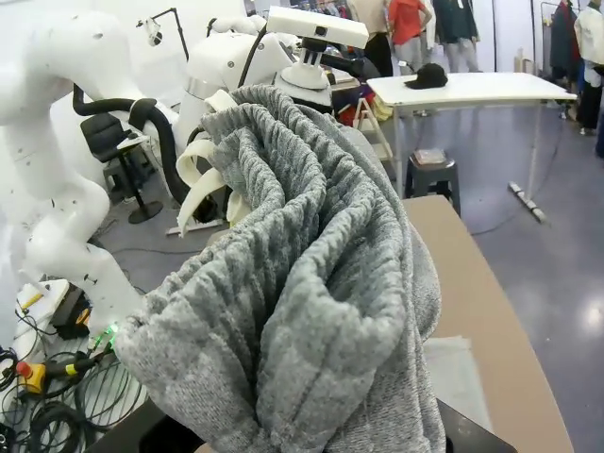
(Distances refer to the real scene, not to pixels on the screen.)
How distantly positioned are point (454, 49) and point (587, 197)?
2565 millimetres

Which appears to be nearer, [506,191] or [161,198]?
[506,191]

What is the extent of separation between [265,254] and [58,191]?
2.305 feet

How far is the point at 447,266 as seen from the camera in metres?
0.598

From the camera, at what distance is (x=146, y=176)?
361.1 cm

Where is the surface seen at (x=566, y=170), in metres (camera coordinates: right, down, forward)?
(2.250, -0.567, 2.266)

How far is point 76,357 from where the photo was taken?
0.656 m

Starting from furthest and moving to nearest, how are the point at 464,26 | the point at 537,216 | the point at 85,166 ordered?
1. the point at 464,26
2. the point at 85,166
3. the point at 537,216

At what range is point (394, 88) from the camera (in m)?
1.683

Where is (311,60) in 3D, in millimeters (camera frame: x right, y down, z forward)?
(7, -141, 250)

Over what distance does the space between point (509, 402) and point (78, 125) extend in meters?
3.491

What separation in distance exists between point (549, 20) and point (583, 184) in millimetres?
2745

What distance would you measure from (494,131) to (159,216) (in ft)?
11.227

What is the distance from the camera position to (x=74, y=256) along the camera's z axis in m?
0.593

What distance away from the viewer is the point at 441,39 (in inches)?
138.19

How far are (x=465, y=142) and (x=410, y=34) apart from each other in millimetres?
1363

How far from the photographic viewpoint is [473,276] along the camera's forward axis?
56.0 cm

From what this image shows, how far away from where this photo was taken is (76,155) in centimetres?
272.8

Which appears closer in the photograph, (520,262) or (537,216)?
(520,262)

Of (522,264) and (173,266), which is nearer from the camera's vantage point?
(522,264)

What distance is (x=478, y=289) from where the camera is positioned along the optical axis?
537mm

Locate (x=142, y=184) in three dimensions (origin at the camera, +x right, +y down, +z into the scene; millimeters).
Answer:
(-1793, -586, 3526)

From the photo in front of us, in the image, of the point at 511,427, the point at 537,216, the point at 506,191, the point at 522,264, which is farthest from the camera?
the point at 506,191
